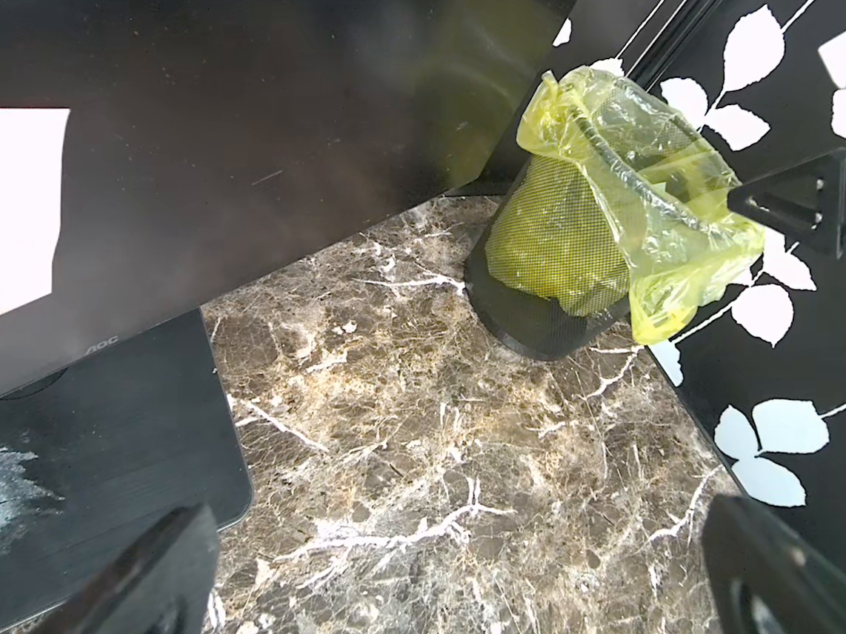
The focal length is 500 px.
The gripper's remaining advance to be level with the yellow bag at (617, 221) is 35.5cm.
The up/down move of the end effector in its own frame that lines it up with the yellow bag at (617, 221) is 10.0cm down.
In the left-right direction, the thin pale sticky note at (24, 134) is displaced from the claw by 12.8cm left.
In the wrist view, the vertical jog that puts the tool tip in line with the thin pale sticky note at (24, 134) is 4.8cm up.
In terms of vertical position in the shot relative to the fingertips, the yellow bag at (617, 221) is further up.
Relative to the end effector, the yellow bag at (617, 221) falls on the right.
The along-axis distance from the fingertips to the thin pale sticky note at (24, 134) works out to 8.5cm.
